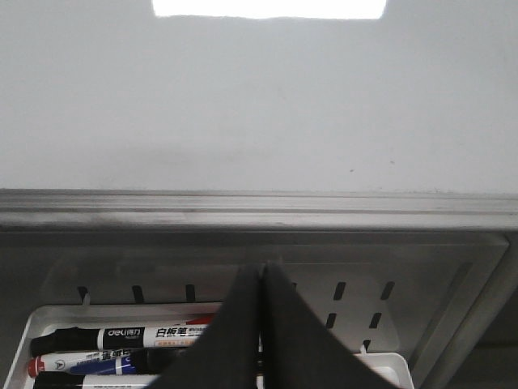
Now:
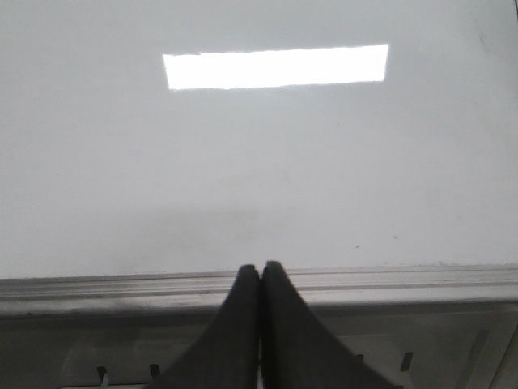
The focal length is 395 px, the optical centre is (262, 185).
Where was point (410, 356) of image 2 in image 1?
[391, 285]
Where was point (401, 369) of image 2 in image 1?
[381, 298]
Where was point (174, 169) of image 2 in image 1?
[156, 78]
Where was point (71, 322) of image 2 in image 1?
[46, 237]
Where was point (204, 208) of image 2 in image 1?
[189, 123]
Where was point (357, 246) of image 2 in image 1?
[351, 170]
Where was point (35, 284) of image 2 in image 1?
[4, 195]
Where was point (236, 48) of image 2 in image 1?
out of view
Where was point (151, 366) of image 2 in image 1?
[134, 287]
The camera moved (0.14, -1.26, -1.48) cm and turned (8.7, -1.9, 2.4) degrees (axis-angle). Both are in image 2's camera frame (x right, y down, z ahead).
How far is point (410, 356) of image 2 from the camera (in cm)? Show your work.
Match in image 1: (391, 285)
Lens distortion: small
Corrected for the turn = (391, 285) rotated by (-8.7, 1.9, -2.4) degrees = (418, 347)
Parallax in y = 347 - 356 = -9 px, too small to triangulate
Depth by eye ≈ 31.2 cm
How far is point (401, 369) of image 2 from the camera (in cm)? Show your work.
Match in image 1: (381, 298)
Lens distortion: small
Corrected for the turn = (381, 298) rotated by (-8.7, 1.9, -2.4) degrees = (409, 362)
Parallax in x = 409 - 401 = 8 px, too small to triangulate
Depth by eye ≈ 32.3 cm
